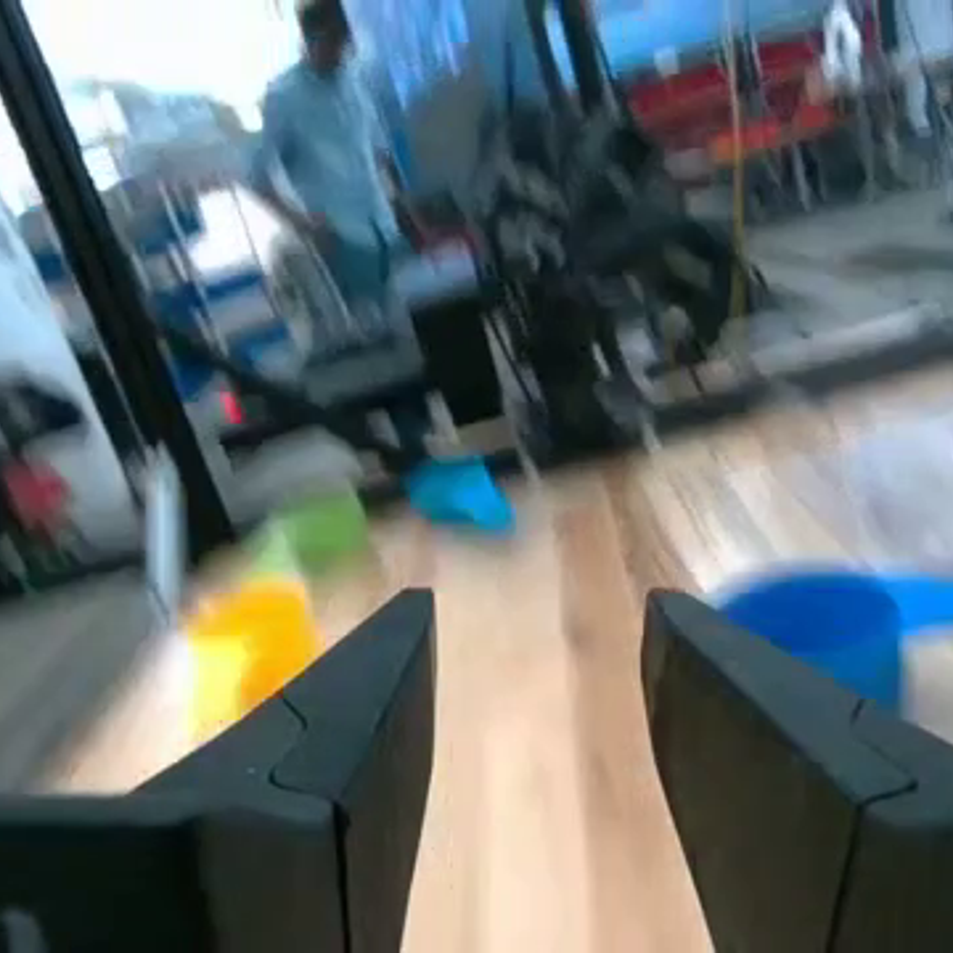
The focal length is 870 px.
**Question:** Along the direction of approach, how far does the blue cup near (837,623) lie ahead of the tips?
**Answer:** 24 cm

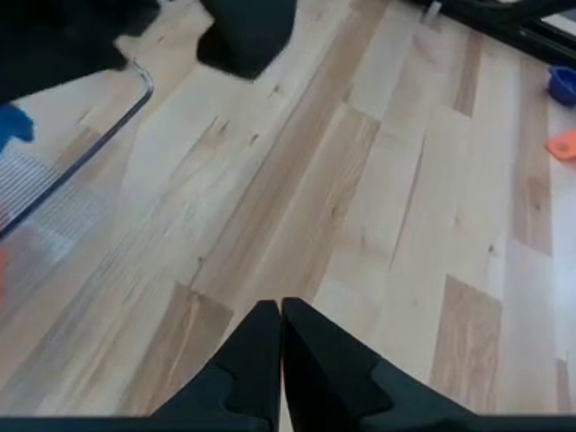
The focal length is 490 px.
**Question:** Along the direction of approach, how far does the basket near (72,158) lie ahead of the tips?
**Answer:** 24 cm

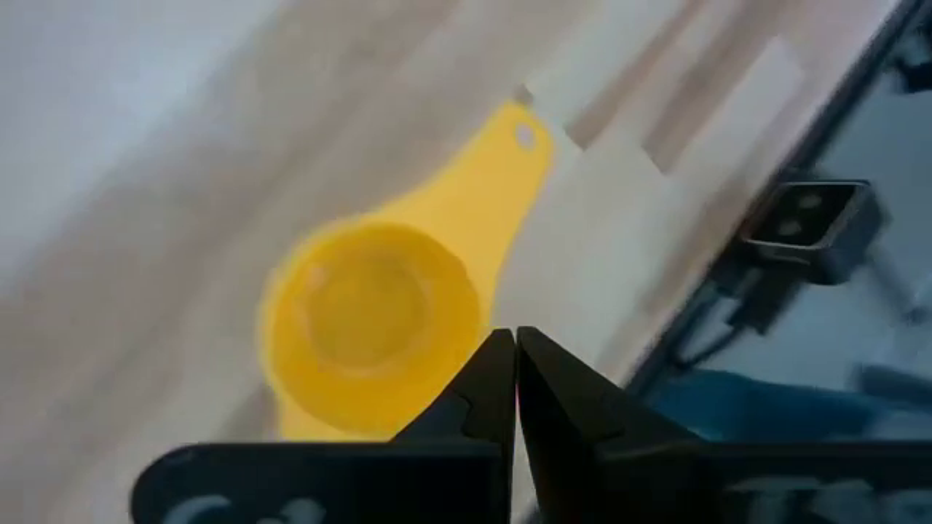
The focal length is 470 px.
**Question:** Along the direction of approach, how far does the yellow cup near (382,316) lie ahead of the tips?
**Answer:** 8 cm

